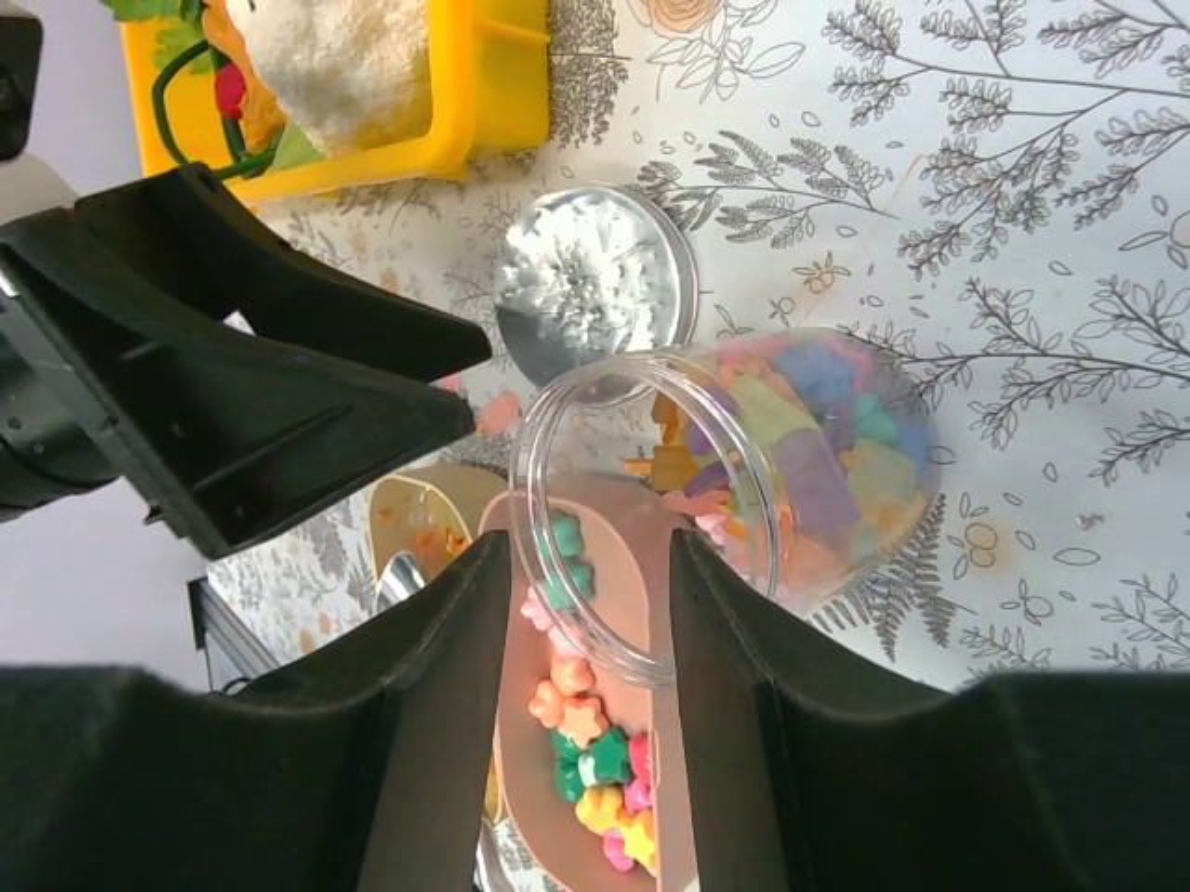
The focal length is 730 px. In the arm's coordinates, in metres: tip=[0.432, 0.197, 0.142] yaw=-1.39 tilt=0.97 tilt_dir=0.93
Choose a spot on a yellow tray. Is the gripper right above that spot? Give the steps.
Yellow tray: at (489, 69)
Where the gripper would land: (864, 452)
Gap right in the image ≈ -0.131 m
Gap up in the image ≈ 0.131 m
Image right, in the arm's axes = (cos(yaw), sin(yaw)) = (cos(-1.39), sin(-1.39)) = (0.180, -0.984)
Image up, in the arm's axes = (-sin(yaw), cos(yaw)) = (0.984, 0.180)
Move = gap right · image right + gap up · image up = -0.131 · (0.180, -0.984) + 0.131 · (0.984, 0.180) = (0.105, 0.152) m
Goal = tip + move = (0.432, 0.197) + (0.105, 0.152) = (0.537, 0.349) m
Length of the move = √(0.105² + 0.152²) = 0.185 m
Lined up (within 0.02 m)? 0.185 ≥ 0.02, so no
